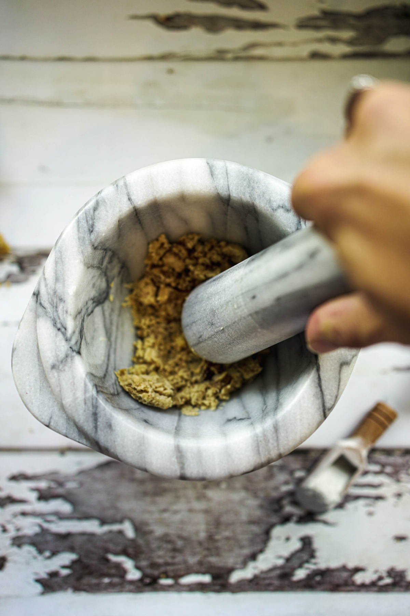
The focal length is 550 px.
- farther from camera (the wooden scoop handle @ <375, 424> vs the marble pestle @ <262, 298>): wooden scoop handle
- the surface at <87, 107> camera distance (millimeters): 295
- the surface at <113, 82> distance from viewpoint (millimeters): 295
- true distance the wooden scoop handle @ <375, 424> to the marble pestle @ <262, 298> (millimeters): 145
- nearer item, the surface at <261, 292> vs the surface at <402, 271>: surface at <402, 271>
